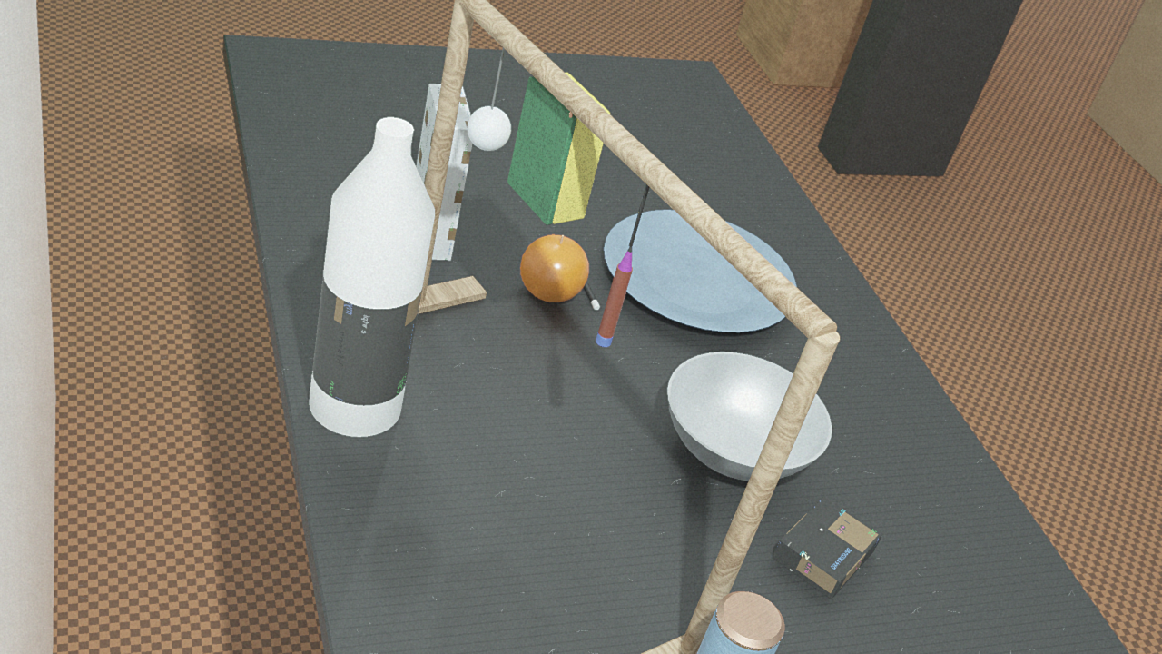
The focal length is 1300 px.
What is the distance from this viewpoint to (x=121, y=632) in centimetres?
176.9

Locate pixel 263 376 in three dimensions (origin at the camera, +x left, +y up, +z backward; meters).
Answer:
(0.540, -0.084, -2.214)

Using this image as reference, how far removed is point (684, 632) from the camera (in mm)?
1122

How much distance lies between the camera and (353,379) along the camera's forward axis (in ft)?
3.86

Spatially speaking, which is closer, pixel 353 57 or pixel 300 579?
pixel 353 57

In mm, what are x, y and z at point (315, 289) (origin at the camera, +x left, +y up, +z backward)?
(281, 40, -1376)

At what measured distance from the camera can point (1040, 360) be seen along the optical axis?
9.030 ft

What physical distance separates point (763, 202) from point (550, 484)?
2.088 ft

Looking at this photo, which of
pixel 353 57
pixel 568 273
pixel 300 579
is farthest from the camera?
pixel 300 579

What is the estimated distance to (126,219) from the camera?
8.089ft

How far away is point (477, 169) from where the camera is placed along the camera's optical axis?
5.329 feet

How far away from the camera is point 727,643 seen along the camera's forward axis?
96.4cm

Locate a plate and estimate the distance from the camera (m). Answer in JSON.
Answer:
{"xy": [691, 274], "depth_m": 1.538}

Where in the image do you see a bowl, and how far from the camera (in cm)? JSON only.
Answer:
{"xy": [739, 412], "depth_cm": 135.4}

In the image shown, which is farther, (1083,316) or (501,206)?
(1083,316)

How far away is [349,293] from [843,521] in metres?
0.51

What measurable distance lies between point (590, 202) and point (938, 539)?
603 millimetres

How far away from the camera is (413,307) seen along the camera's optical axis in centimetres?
115.4

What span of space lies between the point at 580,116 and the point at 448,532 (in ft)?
1.26
